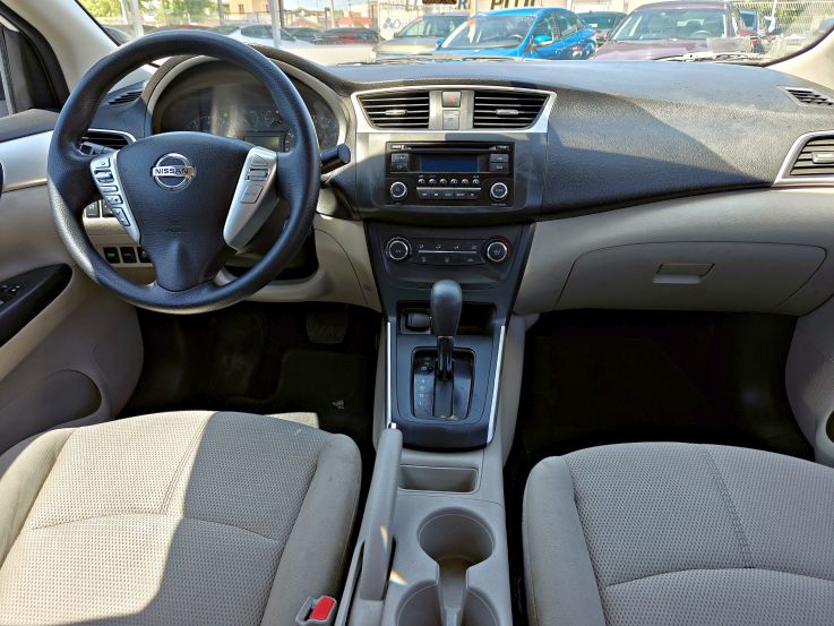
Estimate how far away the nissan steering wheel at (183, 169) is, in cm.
75.6
